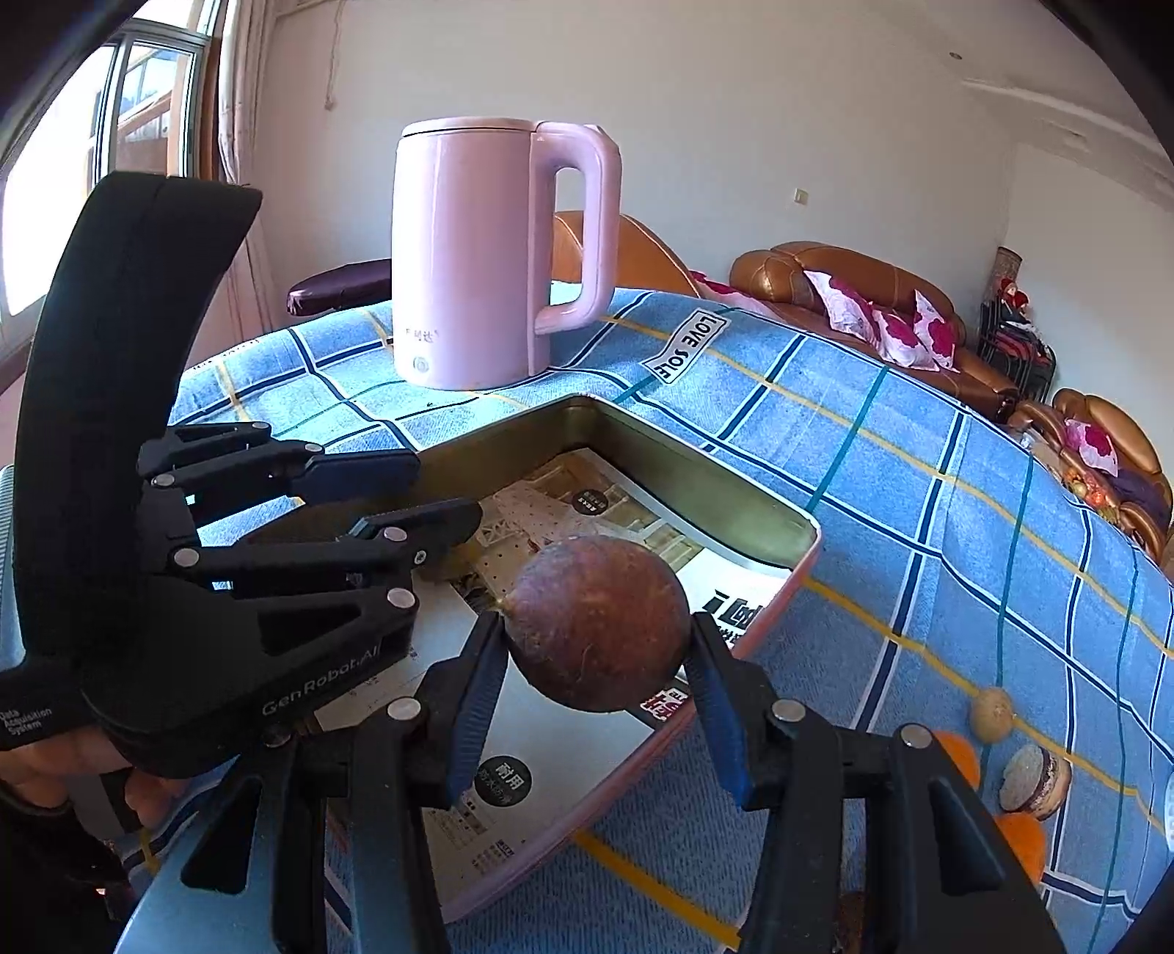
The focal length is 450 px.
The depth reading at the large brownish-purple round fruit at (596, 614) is 4 inches.
